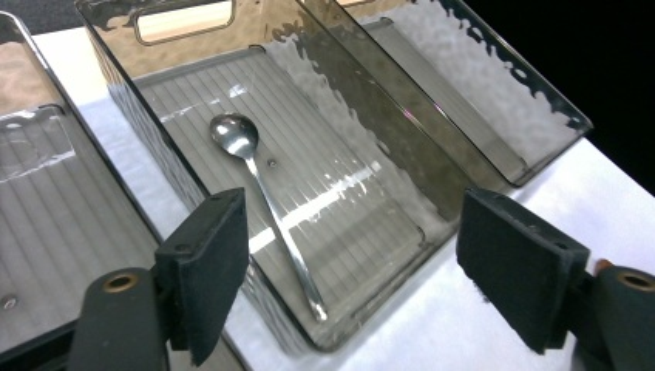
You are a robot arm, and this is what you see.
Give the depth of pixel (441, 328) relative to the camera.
approx. 25.3 cm

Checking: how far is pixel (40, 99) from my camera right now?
approx. 24.3 cm

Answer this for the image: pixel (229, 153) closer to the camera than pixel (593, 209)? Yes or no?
yes

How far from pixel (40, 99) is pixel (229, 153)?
approx. 13.8 cm

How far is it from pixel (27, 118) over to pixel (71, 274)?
approx. 12.6 cm

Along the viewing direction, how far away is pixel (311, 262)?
approx. 24.9 cm

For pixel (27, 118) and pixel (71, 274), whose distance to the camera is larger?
pixel (27, 118)

